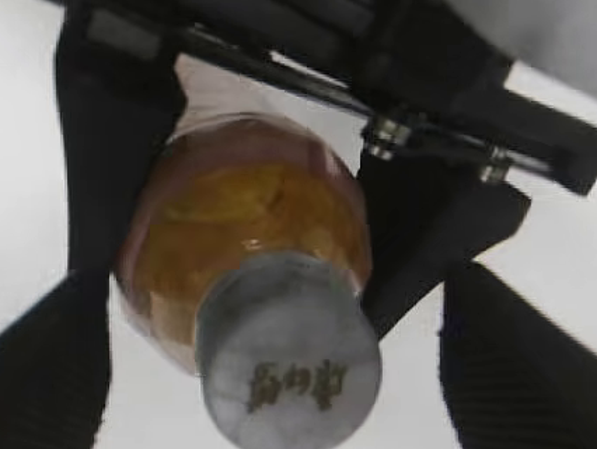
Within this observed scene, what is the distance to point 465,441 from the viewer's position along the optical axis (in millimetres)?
113

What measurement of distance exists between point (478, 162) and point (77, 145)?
0.08m

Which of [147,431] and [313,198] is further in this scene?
[147,431]

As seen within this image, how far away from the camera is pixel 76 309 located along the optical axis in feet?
0.33

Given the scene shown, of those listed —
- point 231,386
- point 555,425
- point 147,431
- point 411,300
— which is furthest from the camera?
point 147,431

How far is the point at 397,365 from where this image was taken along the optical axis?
372 millimetres

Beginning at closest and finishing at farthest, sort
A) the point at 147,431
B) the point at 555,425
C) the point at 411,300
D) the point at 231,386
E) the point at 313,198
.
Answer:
the point at 555,425 < the point at 231,386 < the point at 313,198 < the point at 411,300 < the point at 147,431

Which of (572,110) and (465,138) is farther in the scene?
(572,110)

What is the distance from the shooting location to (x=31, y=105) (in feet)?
0.95

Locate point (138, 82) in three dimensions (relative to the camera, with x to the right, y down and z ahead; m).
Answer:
(-0.028, -0.025, 0.118)

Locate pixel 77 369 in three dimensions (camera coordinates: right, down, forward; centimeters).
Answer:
(-3.2, 2.1, 10.2)

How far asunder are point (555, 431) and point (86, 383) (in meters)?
0.07

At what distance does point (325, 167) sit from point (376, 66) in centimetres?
3.9

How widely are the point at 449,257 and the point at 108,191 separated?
0.251 ft

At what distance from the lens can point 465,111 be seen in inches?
5.44

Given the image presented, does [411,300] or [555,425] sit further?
[411,300]

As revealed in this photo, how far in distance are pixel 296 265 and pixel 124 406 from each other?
253 mm

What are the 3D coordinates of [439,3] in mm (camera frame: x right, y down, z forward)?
(22, -34, 105)

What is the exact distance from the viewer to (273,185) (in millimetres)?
133

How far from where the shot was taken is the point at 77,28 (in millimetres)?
119

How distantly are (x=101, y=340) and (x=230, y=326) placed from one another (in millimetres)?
24

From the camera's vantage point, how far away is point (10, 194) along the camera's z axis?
0.30 m

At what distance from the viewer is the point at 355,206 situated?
146mm
